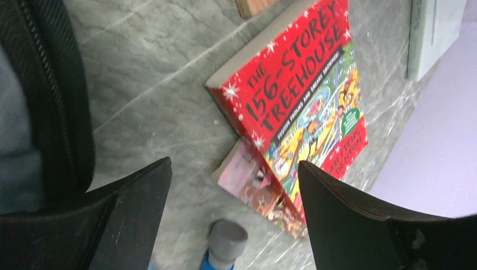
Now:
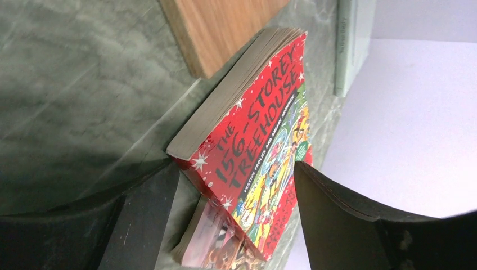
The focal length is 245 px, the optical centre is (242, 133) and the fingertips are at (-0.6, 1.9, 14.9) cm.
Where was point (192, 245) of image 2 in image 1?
[229, 171]
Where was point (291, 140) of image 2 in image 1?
[336, 103]
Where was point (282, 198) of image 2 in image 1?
[325, 162]
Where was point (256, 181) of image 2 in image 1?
[291, 132]
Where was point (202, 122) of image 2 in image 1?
[240, 58]
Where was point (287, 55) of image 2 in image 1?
[327, 7]
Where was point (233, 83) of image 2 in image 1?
[272, 29]
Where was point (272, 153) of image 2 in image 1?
[311, 109]
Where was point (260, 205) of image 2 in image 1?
[297, 158]
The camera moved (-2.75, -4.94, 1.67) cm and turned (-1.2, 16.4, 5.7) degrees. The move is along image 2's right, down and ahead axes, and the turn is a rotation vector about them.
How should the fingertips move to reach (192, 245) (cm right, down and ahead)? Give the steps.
Match in image 1: (229, 171)
Lens distortion: small
Corrected for the turn = (229, 171) rotated by (1.2, -16.4, -5.7) degrees = (160, 173)
Shift in y = 173 - 245 = -72 px
Pixels from centre = 173 - 133 = 40 px
Depth = (focal length * move down - pixels from centre * move ahead) / shift = (245 * (-4.94) - 40 * 1.67) / (-72) = (-1210.3 - 66.8) / (-72) = -1277.1 / (-72) = 17.7 cm
Right of the camera = (x - centre x) * depth / focal length = (192 - 242) * 17.7 / 245 = -3.6 cm
Down from the camera = (y - centre y) * depth / focal length = (245 - 133) * 17.7 / 245 = 8.1 cm
From the fingertips = (right, down, depth) - fingertips = (-3.6, 8.1, 17.7) - (-0.6, 1.9, 14.9) = (-3.0, 6.2, 2.8) cm
Would closing now pinch that exact spot? no
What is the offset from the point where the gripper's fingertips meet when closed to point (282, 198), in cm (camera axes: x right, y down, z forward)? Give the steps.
Match in image 1: (325, 162)
Lens distortion: small
Corrected for the turn = (325, 162) rotated by (1.2, -16.4, -5.7) degrees = (254, 151)
Shift in y = 151 - 198 = -47 px
Pixels from centre = 151 - 133 = 18 px
Depth = (focal length * move down - pixels from centre * move ahead) / shift = (245 * (-4.94) - 18 * 1.67) / (-47) = (-1210.3 - 30.06) / (-47) = -1240.36 / (-47) = 26.4 cm
Right of the camera = (x - centre x) * depth / focal length = (282 - 242) * 26.4 / 245 = 4.3 cm
Down from the camera = (y - centre y) * depth / focal length = (198 - 133) * 26.4 / 245 = 7.0 cm
From the fingertips = (right, down, depth) - fingertips = (4.3, 7.0, 26.4) - (-0.6, 1.9, 14.9) = (4.9, 5.1, 11.5) cm
Would closing now pinch that exact spot? no
